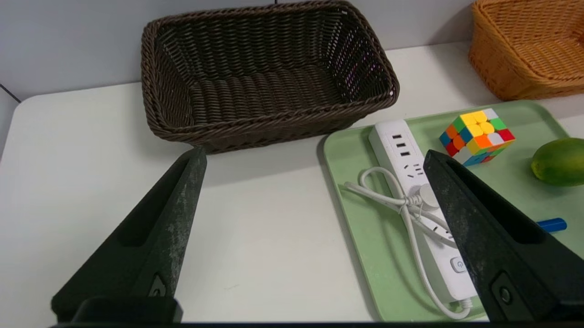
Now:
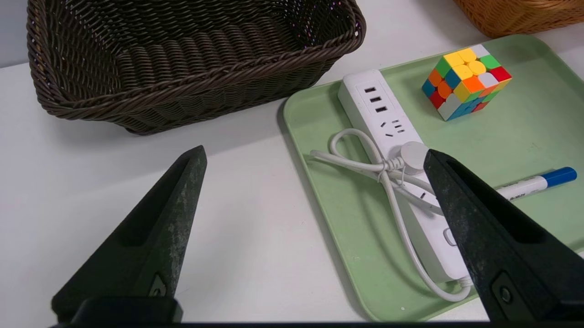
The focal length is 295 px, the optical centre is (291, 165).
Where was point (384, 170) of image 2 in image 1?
[405, 205]
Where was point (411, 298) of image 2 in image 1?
[420, 314]
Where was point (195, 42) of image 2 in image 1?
[253, 81]
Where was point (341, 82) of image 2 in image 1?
[373, 127]
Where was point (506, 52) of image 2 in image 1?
[512, 115]
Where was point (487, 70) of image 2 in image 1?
[495, 130]
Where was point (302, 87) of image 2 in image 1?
[340, 128]
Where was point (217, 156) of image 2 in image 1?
[265, 179]
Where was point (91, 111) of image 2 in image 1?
[187, 136]
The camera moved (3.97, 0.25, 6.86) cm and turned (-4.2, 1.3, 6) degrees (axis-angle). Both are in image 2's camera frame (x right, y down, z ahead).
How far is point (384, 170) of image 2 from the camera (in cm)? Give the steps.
Match in image 1: (405, 205)
Lens distortion: small
With the camera's turn undone = (405, 205) rotated by (4.2, -1.3, -6) degrees = (399, 171)
Disparity in x = 399 - 384 = 15 px
Pixels from centre = 399 - 291 = 108 px
Depth = (focal length * move right - pixels from centre * move ahead) / disparity = (295 * 3.97 - 108 * 6.86) / 15 = (1171.15 - 740.88) / 15 = 430.27 / 15 = 28.7 cm
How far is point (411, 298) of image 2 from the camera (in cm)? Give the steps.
Match in image 1: (420, 314)
Lens distortion: small
With the camera's turn undone = (420, 314) rotated by (4.2, -1.3, -6) degrees = (421, 273)
Disparity in y = 273 - 298 = -25 px
Pixels from centre = 273 - 165 = 108 px
Depth = (focal length * move down - pixels from centre * move ahead) / disparity = (295 * 0.25 - 108 * 6.86) / (-25) = (73.75 - 740.88) / (-25) = -667.13 / (-25) = 26.7 cm
